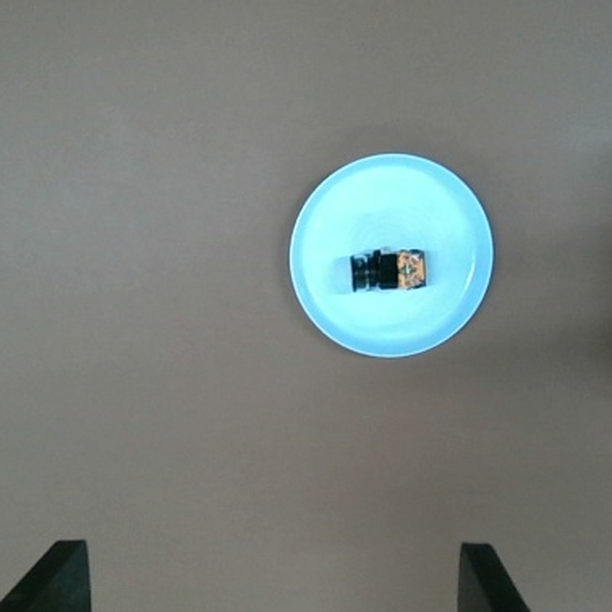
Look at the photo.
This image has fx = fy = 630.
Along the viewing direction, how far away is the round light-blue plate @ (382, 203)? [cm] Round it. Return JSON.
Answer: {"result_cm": 58}
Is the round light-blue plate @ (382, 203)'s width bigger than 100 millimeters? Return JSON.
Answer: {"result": true}
